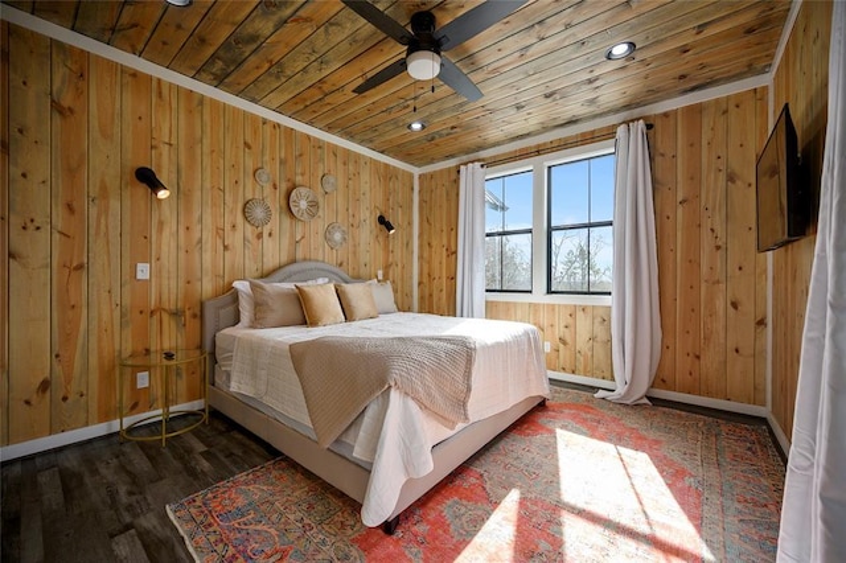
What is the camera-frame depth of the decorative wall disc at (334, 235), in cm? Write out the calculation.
Opposite edges: (335, 222), (335, 249)
Real size across the view: about 31.2 cm
Size in pixels = 249 - 222 = 27 px
Focal length: about 350 px
Distance from the camera = focal length * real size / size in pixels = 350 * 31.2 / 27 = 404.4 cm
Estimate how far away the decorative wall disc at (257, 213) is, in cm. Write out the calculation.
Opposite edges: (257, 198), (257, 228)
Real size across the view: about 27.7 cm
Size in pixels = 228 - 198 = 30 px
Distance from the camera = focal length * real size / size in pixels = 350 * 27.7 / 30 = 323.2 cm
